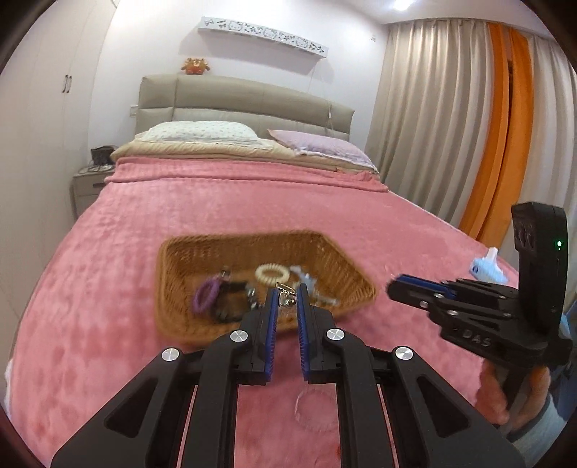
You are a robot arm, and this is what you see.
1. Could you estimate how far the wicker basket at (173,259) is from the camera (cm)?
29.9 cm
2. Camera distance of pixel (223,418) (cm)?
4.1 cm
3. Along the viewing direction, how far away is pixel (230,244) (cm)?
34.8 cm
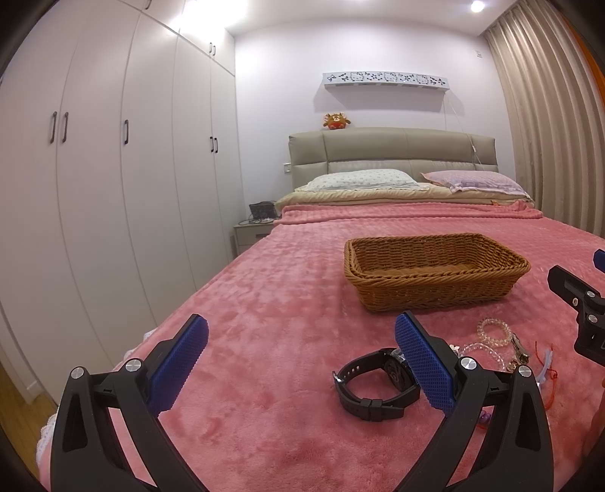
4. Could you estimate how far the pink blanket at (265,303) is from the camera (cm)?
34.5 cm
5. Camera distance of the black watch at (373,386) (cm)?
17.3 cm
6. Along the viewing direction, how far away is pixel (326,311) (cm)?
30.6 cm
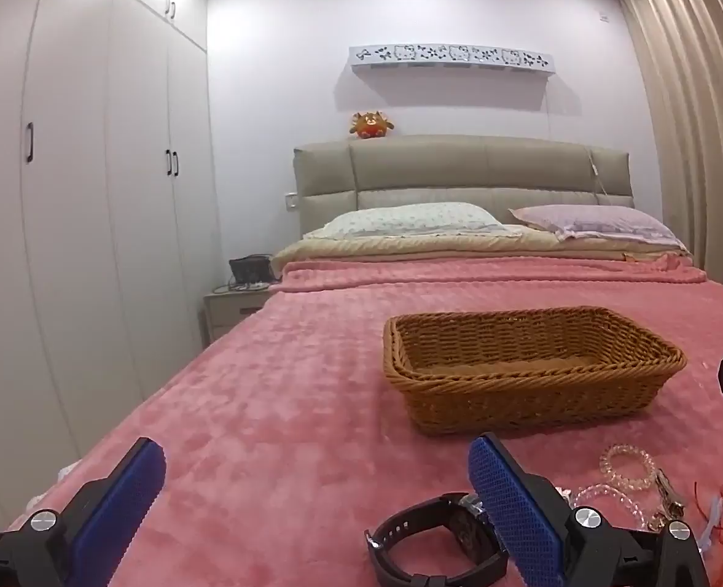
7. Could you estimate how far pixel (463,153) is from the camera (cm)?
174.0 cm
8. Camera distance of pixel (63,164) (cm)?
84.9 cm
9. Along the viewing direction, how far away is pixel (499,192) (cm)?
174.4 cm
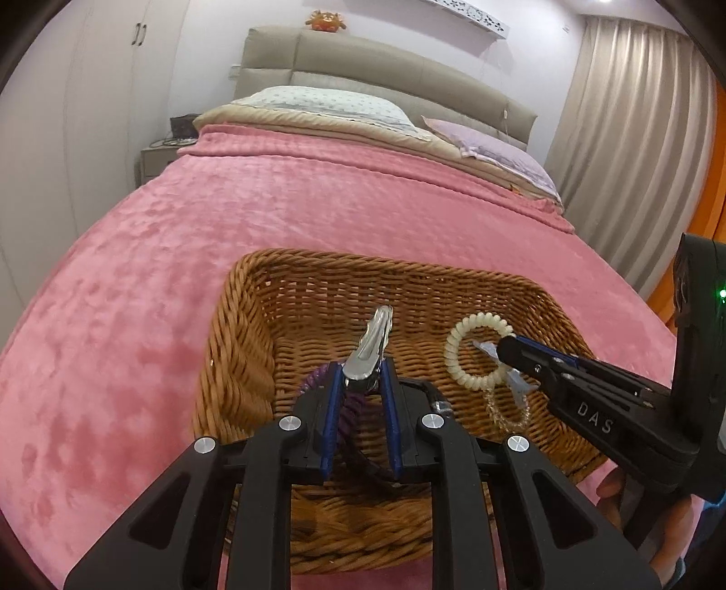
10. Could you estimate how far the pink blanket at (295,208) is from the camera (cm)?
40.4 cm
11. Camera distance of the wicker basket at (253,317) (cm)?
16.6 cm
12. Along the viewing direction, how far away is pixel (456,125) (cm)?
109.9 cm
